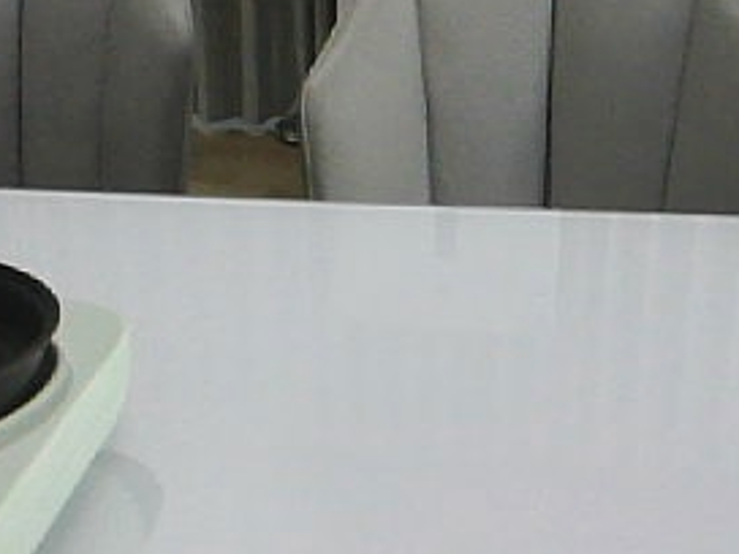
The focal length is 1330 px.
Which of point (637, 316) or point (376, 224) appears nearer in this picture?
point (637, 316)

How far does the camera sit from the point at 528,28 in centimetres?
133.9

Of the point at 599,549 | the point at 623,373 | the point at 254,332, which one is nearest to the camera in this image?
the point at 599,549

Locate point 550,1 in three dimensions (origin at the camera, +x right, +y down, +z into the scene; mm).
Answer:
(180, -273, 1345)

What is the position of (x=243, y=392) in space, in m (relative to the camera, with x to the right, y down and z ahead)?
(-0.060, 0.055, 0.635)

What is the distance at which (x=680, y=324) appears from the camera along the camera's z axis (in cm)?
72.2

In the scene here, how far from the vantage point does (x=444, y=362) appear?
0.672 meters

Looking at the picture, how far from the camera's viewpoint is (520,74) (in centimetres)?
133.9

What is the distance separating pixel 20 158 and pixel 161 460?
3.864 feet

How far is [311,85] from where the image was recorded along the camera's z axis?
4.125 feet

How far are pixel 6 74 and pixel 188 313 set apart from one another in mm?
1015

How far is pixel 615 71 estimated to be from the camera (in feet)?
4.319

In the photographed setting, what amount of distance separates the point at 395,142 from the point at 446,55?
0.341 feet

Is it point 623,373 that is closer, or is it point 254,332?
point 623,373

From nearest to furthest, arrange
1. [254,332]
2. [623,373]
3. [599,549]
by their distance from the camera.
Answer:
[599,549]
[623,373]
[254,332]

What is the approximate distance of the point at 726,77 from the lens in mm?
1250

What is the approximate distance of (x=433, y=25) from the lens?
1.321 metres

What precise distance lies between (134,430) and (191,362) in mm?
79

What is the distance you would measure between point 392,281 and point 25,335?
0.296 meters

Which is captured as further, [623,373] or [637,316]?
[637,316]

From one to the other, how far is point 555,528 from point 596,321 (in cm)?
22.7

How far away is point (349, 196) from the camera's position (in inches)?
49.92

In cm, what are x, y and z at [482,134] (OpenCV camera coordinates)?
(11.2, -14.1, 133.4)
